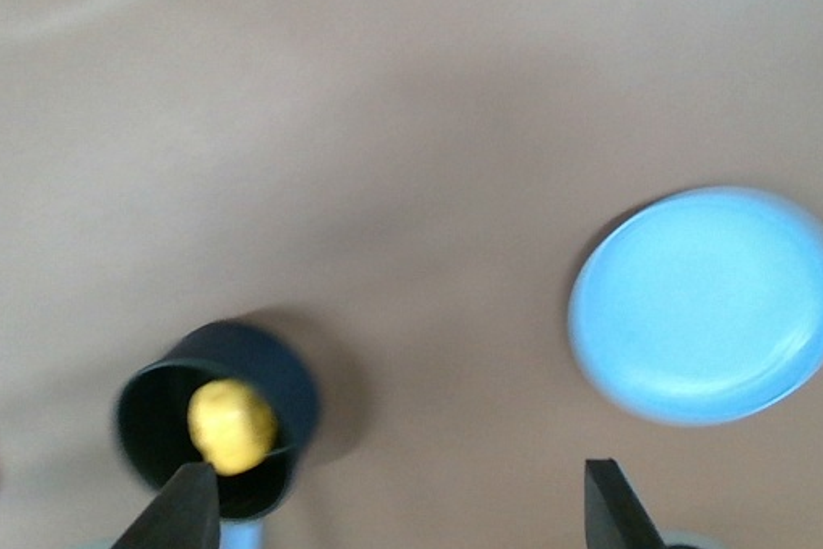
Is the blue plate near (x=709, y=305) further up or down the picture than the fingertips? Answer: Up
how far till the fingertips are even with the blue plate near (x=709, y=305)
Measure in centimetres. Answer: 33.4 centimetres
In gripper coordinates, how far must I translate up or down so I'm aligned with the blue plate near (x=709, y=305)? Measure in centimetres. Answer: Down: 3.0 centimetres
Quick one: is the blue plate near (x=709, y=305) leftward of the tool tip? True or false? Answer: False
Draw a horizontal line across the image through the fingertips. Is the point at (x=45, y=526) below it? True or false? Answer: True
